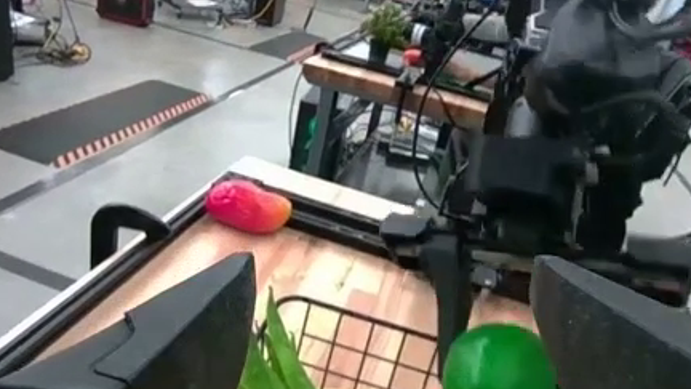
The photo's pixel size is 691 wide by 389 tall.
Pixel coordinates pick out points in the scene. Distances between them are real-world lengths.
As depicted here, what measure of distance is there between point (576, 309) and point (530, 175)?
9.16 inches

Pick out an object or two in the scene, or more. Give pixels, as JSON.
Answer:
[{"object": "basket", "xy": [370, 362]}, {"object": "green fruit", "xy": [498, 384]}]

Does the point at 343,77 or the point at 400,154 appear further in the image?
the point at 400,154

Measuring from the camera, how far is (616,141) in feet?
1.02

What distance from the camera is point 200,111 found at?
11.036ft

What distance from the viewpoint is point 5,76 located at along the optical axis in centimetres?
318.4

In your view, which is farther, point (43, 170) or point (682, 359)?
point (43, 170)

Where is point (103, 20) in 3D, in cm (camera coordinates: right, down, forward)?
(-221.0, -159.4, 473.5)

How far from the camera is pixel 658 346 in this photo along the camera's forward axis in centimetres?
6.8

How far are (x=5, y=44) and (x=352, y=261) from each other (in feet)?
10.80

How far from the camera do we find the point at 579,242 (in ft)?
1.05

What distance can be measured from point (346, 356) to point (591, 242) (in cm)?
32.1

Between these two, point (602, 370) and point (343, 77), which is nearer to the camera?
point (602, 370)

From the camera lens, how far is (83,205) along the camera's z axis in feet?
7.18

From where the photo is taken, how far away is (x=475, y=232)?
0.34 m

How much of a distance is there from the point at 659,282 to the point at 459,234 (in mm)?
123

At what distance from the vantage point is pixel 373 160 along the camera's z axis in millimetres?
2791

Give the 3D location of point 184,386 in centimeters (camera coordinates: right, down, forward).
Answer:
(-2.2, 2.6, 7.2)
